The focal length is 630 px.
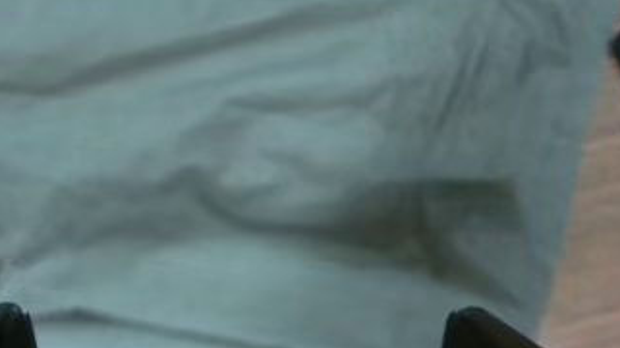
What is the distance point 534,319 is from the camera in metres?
0.36

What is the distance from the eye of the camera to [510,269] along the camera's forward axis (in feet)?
1.16

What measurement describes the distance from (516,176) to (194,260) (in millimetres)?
188

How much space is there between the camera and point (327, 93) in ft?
1.15

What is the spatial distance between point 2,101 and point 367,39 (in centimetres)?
23.2

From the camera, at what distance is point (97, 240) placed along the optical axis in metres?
0.39

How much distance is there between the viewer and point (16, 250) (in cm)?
39.5

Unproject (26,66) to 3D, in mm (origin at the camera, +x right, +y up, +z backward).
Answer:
(-179, 67, -372)

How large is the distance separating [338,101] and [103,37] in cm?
14.7

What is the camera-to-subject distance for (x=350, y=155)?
35.5 centimetres

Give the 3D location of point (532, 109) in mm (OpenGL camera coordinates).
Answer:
(114, 34, -338)

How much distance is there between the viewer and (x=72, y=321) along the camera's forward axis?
15.66 inches

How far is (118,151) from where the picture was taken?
0.37 meters

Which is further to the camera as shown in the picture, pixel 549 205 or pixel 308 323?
pixel 308 323

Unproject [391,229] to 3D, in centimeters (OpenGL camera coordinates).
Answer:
(4.4, -2.9, -35.9)

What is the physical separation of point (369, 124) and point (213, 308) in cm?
14.4

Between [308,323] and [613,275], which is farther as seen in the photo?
[308,323]

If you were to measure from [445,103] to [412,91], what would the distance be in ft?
0.06

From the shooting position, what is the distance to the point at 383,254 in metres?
0.36

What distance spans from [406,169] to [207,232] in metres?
0.12
